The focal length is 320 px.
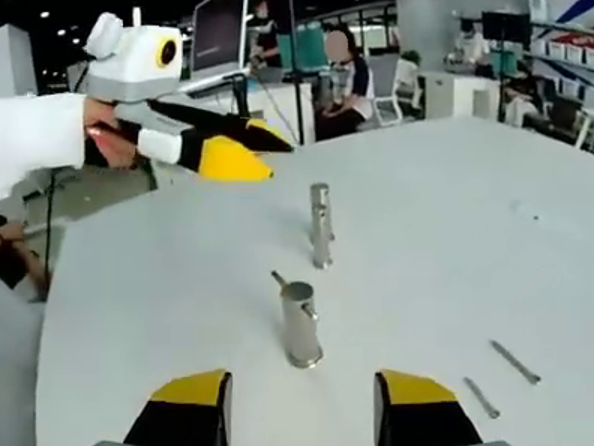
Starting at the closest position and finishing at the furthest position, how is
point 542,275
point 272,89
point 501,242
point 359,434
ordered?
point 359,434, point 542,275, point 501,242, point 272,89

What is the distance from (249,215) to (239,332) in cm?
20.3

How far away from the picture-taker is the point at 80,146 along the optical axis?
0.751 feet

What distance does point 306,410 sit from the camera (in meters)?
0.18

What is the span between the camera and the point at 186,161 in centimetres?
21.0

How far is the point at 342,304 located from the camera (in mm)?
259

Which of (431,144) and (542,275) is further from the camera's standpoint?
(431,144)

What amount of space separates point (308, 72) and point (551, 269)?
5.975ft

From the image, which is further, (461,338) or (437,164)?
(437,164)

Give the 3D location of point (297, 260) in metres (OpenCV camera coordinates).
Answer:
(0.001, 0.038, 0.321)

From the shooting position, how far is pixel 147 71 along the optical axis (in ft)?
0.69

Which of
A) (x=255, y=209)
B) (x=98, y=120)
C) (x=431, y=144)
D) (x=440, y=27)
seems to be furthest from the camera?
(x=440, y=27)

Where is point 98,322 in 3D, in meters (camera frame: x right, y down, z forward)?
(-0.193, 0.095, 0.256)

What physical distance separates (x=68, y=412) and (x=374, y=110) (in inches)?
97.95

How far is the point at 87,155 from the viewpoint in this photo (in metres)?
0.24

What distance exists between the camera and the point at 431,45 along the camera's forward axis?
175.93 inches

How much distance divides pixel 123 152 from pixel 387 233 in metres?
0.28

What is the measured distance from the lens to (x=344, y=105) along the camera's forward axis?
7.353 ft

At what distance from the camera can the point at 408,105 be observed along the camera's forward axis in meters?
3.27

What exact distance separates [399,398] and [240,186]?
0.46m

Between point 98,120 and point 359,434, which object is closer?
point 359,434

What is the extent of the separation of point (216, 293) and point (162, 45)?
0.735 ft

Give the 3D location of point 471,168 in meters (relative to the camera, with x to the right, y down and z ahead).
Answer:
(0.314, -0.099, 0.507)
